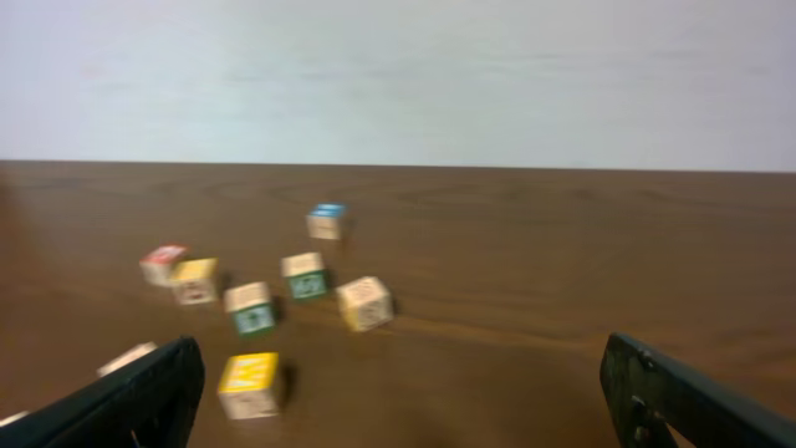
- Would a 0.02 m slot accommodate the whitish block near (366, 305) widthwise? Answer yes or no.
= no
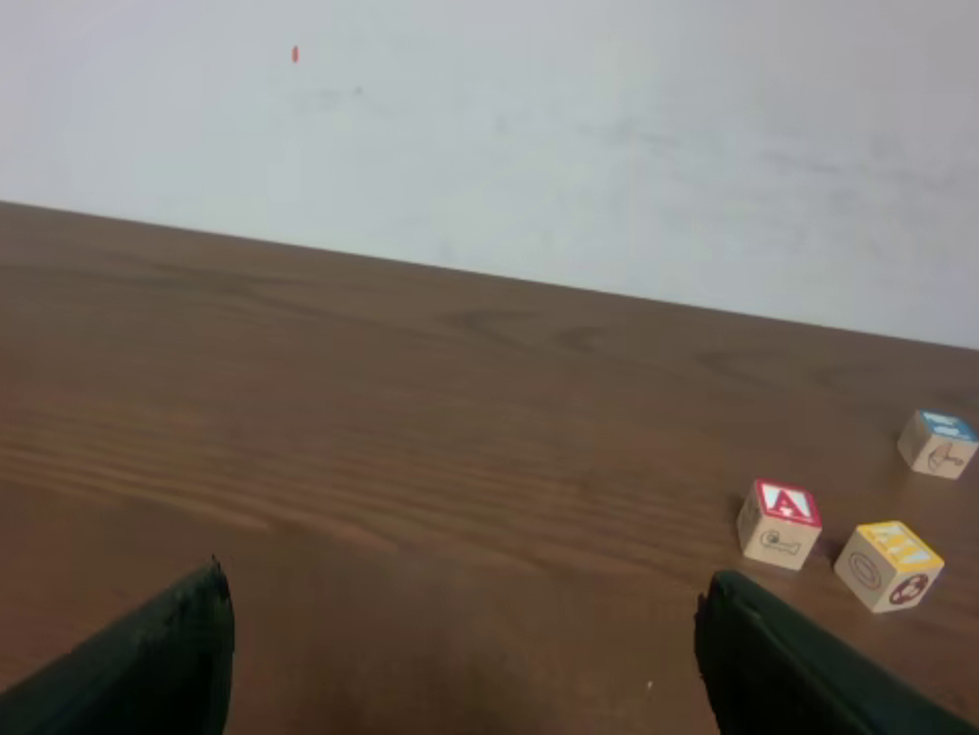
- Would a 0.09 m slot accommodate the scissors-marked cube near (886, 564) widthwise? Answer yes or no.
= yes
